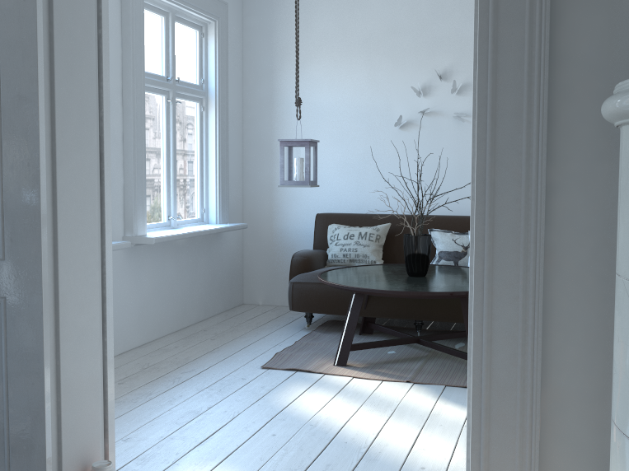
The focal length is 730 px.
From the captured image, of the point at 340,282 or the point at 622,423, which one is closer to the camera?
the point at 622,423

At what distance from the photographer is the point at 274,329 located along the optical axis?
17.9ft

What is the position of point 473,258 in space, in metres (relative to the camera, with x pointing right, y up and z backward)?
(0.42, -0.06, -1.91)

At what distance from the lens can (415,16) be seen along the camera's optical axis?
5853 mm

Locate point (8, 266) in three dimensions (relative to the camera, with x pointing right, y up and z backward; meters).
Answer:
(-0.94, -0.09, -2.27)

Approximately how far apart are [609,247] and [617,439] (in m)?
0.51

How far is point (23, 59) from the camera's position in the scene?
2.21 m

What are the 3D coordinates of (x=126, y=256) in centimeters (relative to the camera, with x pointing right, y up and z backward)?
(-121, -14, -475)

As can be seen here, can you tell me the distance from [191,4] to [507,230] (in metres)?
4.11

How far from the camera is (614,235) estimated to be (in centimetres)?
181

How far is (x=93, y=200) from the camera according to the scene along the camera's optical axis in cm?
249

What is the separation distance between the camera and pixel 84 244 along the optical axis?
245 centimetres

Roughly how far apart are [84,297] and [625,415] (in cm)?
172

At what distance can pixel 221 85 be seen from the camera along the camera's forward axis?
5832 millimetres

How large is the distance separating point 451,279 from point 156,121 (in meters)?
2.34

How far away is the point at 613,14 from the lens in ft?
5.81

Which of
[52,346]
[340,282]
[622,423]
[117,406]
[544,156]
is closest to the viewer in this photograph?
[622,423]

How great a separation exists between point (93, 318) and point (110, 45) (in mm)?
2513

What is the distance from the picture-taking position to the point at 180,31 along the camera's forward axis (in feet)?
17.9

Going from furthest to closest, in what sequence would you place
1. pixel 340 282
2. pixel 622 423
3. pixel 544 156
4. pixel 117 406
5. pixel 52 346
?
pixel 340 282 > pixel 117 406 > pixel 52 346 > pixel 544 156 > pixel 622 423

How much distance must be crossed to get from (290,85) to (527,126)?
15.1ft

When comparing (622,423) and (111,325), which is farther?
(111,325)

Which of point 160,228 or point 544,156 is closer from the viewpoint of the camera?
point 544,156
